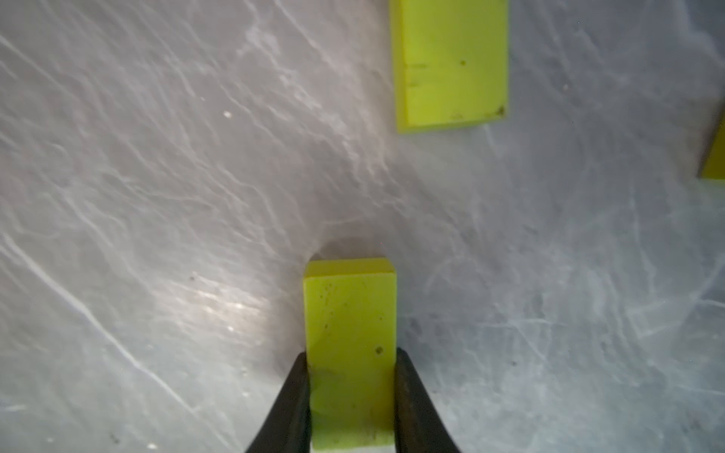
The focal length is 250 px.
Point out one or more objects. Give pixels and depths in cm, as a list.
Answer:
- green block (349,306): 8.0 cm
- tabletop (157,196): 8.5 cm

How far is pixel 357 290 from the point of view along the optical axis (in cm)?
8.0

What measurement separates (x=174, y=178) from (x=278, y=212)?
1.39 inches

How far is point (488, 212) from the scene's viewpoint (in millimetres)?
94

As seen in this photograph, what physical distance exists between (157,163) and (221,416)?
92 millimetres

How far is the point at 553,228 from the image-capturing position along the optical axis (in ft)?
0.320

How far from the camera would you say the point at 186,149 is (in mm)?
83

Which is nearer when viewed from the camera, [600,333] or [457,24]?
[457,24]

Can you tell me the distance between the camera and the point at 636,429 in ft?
0.389

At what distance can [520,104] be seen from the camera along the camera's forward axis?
0.292 feet

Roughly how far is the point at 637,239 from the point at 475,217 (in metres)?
0.069

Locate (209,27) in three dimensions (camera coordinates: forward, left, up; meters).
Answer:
(0.078, 0.045, 0.056)

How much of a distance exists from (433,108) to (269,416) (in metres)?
0.090

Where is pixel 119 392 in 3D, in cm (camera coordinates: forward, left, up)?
(9.5, 8.8, -6.0)

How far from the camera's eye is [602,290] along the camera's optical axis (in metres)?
0.104

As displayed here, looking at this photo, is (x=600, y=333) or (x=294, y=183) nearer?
(x=294, y=183)

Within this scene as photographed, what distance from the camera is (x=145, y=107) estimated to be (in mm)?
80
